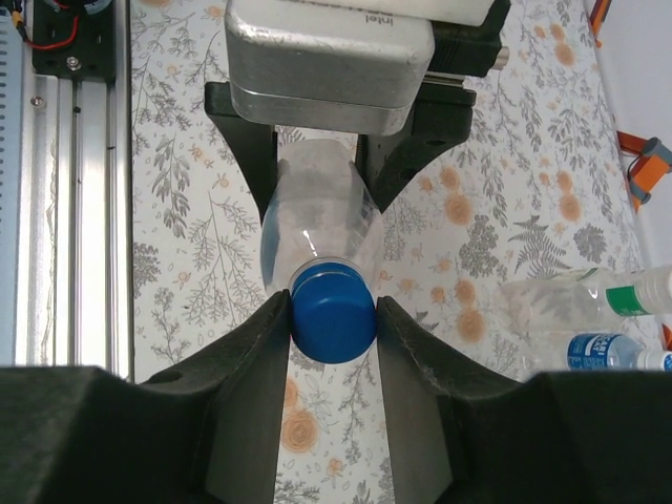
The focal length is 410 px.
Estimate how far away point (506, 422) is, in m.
0.044
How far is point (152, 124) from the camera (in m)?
0.426
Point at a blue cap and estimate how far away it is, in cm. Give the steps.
Location: (332, 301)
Opposite edges: (333, 263), (333, 362)
Span in pixels = 362 − 263 = 99 px
Physical span ≈ 3.5 cm
Depth = focal length × physical span ÷ span in pixels = 410 × 3.5 ÷ 99 = 14.5 cm
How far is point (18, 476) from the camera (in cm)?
3.0
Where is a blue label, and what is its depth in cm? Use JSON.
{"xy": [589, 349], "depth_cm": 42.9}
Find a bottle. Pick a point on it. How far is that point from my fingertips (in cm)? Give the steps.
Where the fingertips would meet: pixel (333, 303), depth ≈ 14.9 cm
Bottle: pixel (322, 221), depth ≈ 16.8 cm
Ahead = object depth − fingertip depth = 16.8 − 14.9 = 1.9 cm
Right of the fingertips ≈ -0.4 cm
Down from the fingertips ≈ -3.1 cm
Straight-line distance = √(ahead² + right² + down²) = √(1.9² + (-0.4)² + (-3.1)²) = 3.7 cm
